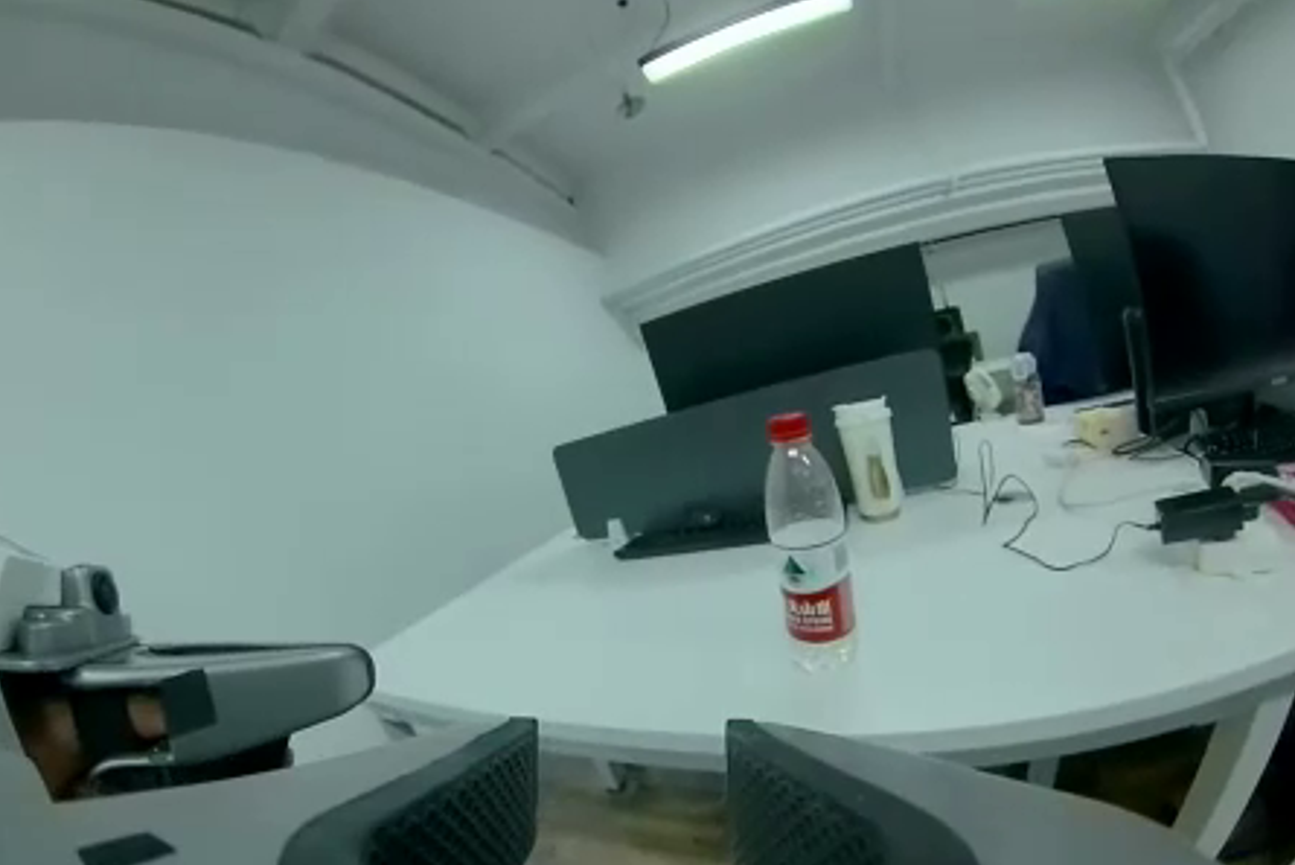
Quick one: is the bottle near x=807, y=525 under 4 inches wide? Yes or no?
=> yes
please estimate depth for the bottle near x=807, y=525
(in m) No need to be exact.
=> Somewhere near 0.33 metres.
